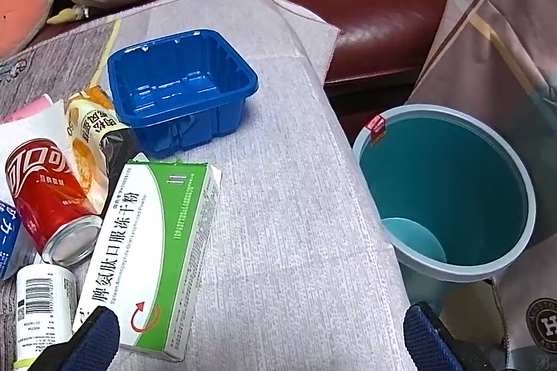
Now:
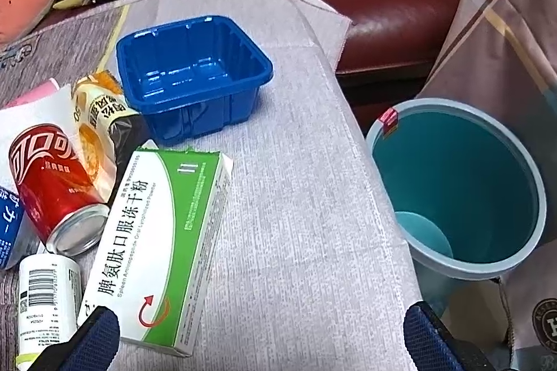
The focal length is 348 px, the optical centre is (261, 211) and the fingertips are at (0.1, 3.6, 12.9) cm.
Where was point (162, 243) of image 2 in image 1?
[153, 252]
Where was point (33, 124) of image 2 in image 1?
[28, 139]
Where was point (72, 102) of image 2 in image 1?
[65, 118]
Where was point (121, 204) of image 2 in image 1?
[113, 215]
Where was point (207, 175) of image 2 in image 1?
[196, 185]
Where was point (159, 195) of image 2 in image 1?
[150, 206]
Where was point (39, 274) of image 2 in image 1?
[35, 283]
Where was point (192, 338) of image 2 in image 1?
[182, 342]
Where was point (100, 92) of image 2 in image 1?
[92, 107]
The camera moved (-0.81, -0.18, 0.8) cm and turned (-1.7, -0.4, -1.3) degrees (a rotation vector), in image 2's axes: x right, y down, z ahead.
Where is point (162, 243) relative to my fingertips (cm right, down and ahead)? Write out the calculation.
Match in image 1: (153, 252)
Lens distortion: small
With the camera's turn undone = (153, 252) rotated by (1.7, 0.4, 1.3) degrees = (155, 239)
Disparity in x = 155 - 162 = -7 px, too small to triangulate
Estimated depth ≈ 21.5 cm
Right of the camera ≈ -6.3 cm
Down from the camera ≈ 2.1 cm
Offset = (right, down, depth) - fingertips = (-6.3, 2.1, 21.5) - (0.1, 3.6, 12.9) = (-6.4, -1.5, 8.6) cm
Would the fingertips close on that exact spot? no
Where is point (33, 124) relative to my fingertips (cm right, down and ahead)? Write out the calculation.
Match in image 1: (28, 139)
Lens distortion: too large to triangulate
Estimated depth ≈ 25.3 cm
Right of the camera ≈ -20.3 cm
Down from the camera ≈ -7.7 cm
Offset = (right, down, depth) - fingertips = (-20.3, -7.7, 25.3) - (0.1, 3.6, 12.9) = (-20.4, -11.3, 12.4) cm
Would the fingertips close on that exact spot? no
